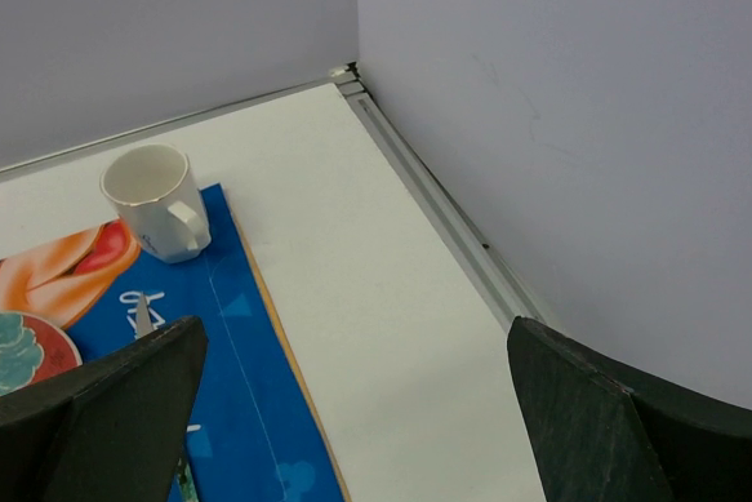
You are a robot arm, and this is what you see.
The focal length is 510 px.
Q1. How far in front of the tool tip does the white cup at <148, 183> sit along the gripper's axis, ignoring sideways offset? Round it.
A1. 31 centimetres

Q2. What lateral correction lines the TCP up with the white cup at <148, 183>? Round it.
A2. left 21 centimetres

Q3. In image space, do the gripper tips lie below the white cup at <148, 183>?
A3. yes

